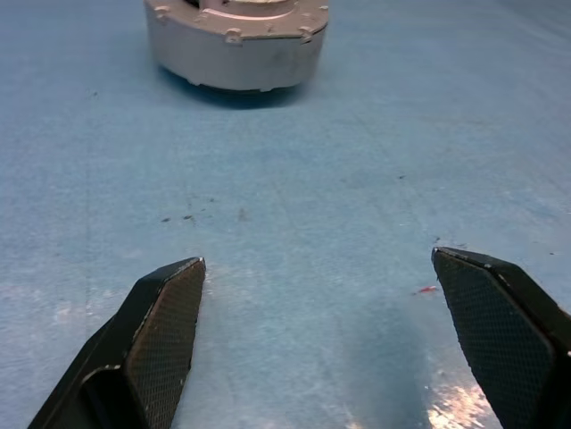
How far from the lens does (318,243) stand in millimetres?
131

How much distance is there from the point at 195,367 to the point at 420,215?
0.106 metres

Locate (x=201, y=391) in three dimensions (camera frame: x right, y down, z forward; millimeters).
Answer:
(-22, 46, 92)

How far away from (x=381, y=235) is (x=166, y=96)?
127 millimetres

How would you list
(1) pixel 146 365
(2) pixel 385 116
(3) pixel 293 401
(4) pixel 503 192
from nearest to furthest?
(1) pixel 146 365, (3) pixel 293 401, (4) pixel 503 192, (2) pixel 385 116

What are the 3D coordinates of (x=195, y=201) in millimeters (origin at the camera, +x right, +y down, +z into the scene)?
(-34, -6, 136)

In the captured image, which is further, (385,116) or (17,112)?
(385,116)

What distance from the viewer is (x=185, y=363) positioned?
86 mm

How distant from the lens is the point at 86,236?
0.120m

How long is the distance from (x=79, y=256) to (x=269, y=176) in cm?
7.7

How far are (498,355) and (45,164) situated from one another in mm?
163

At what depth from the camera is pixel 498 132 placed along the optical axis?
20.7cm

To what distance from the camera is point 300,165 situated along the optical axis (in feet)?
0.521

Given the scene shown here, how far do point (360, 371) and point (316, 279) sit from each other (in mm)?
32

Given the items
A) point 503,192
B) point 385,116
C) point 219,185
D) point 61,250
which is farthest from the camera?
point 385,116

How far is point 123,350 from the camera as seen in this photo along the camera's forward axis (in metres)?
0.061

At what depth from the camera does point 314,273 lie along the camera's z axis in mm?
123

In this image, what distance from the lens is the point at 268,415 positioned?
9.1 centimetres

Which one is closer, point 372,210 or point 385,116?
point 372,210

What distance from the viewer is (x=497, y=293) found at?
73 mm

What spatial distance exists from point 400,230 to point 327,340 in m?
0.058

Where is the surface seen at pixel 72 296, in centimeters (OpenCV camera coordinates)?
(-6.4, 2.4, 10.6)

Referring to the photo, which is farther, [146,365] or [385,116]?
[385,116]
